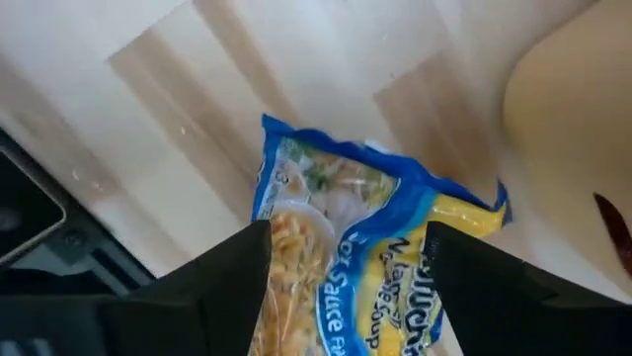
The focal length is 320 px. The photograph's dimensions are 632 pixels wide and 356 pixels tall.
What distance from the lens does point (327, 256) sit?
0.368 feet

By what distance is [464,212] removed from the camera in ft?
0.369

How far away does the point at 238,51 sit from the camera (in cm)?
12.7

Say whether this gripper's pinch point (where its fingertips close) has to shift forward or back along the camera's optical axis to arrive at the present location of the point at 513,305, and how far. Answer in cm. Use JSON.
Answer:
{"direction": "back", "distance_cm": 4.4}

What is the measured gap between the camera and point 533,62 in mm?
140

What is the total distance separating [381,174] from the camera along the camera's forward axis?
0.113 m

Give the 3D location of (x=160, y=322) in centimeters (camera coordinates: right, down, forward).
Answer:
(-2.3, 2.0, 4.5)

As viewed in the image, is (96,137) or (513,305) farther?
(96,137)

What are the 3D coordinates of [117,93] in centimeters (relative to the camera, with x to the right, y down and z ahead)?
(-8.3, -3.5, 12.8)

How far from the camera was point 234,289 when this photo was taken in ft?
0.235

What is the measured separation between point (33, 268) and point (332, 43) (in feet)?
0.495

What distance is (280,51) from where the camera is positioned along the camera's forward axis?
0.129 metres

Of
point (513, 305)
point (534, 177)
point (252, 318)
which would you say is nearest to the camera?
point (513, 305)

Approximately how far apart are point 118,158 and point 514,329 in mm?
151

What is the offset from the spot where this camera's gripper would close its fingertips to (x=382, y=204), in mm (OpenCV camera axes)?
(11, -10, 3)

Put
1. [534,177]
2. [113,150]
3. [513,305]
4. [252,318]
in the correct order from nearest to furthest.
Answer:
[513,305]
[252,318]
[113,150]
[534,177]

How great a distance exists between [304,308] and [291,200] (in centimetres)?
3.8

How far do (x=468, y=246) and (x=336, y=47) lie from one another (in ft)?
0.300

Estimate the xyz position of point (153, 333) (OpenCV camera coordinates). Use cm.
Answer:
(-2.3, 2.1, 4.3)

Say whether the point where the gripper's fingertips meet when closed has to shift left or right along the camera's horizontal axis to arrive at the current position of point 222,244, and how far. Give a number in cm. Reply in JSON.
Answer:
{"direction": "left", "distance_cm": 3.6}

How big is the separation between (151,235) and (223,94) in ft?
0.247

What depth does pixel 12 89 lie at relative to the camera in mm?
123

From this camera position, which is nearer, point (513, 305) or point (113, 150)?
point (513, 305)

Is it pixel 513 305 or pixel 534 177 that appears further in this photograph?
pixel 534 177

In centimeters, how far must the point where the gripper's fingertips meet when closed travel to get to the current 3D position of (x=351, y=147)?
3.0

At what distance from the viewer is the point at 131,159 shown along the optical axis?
137 mm
